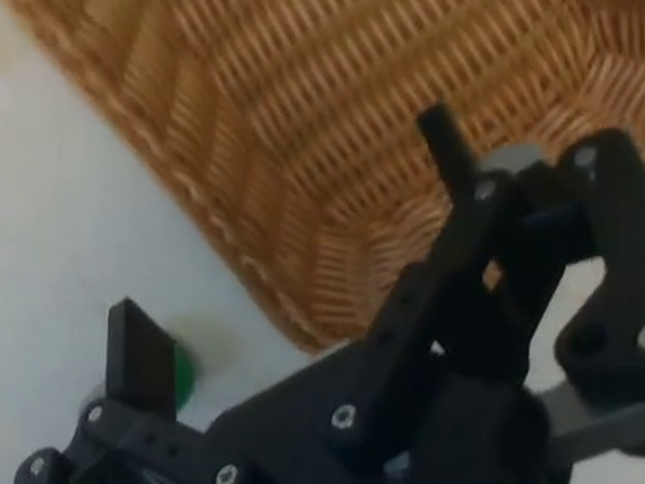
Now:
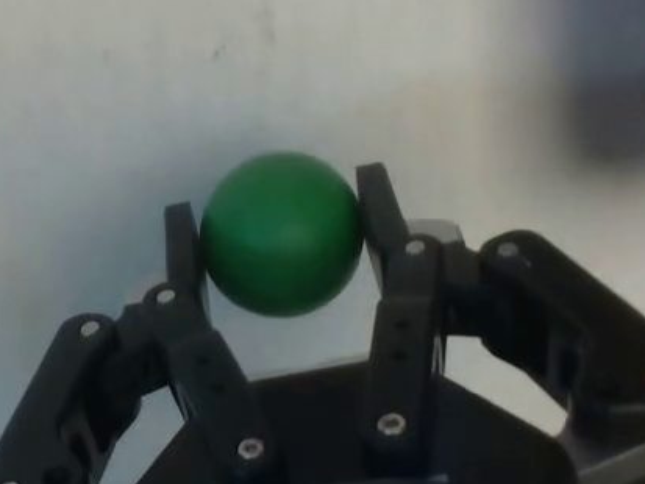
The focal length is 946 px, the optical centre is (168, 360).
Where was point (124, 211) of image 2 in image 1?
[56, 398]
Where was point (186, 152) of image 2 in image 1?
[74, 358]
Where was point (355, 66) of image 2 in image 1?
[143, 290]
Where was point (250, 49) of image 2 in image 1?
[80, 297]
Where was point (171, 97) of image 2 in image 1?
[50, 333]
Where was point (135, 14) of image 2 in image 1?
[8, 299]
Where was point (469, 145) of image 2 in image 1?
[238, 312]
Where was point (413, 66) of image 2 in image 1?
[177, 281]
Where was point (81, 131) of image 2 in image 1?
[10, 363]
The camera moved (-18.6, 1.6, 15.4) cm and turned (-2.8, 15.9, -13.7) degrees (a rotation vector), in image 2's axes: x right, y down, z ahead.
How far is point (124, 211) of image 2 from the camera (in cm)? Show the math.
Same point in image 1: (56, 398)
Lens distortion: small
Without the rotation = (56, 398) rotated by (2.8, -15.9, 13.7) degrees = (-225, 290)
Parallax in x = -225 - 124 = -349 px
Pixels from centre = -225 - 168 = -393 px
Depth = (focal length * move right - pixels from centre * move ahead) / parallax = (946 * (-18.6) - (-393) * 15.4) / (-349) = (-17595.6 - (-6052.2)) / (-349) = -11543.4 / (-349) = 33.1 cm
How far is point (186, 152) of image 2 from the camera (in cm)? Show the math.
Same point in image 1: (74, 358)
Lens distortion: small
Without the rotation = (74, 358) rotated by (2.8, -15.9, 13.7) degrees = (-195, 253)
Parallax in x = -195 - 186 = -381 px
Pixels from centre = -195 - 168 = -363 px
Depth = (focal length * move right - pixels from centre * move ahead) / parallax = (946 * (-18.6) - (-363) * 15.4) / (-381) = (-17595.6 - (-5590.2)) / (-381) = -12005.4 / (-381) = 31.5 cm
